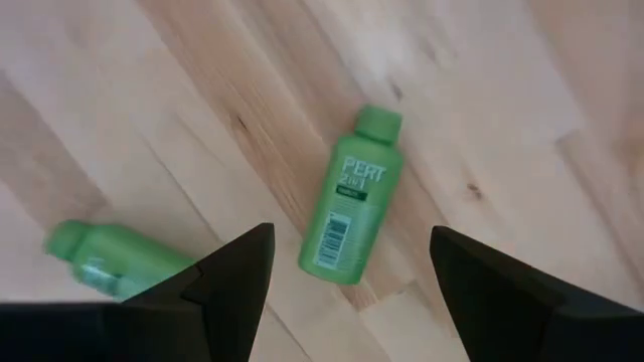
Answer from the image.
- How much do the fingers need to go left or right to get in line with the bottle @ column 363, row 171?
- 0.011 m to the right
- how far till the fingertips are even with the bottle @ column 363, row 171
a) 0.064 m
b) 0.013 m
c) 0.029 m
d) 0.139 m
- a)
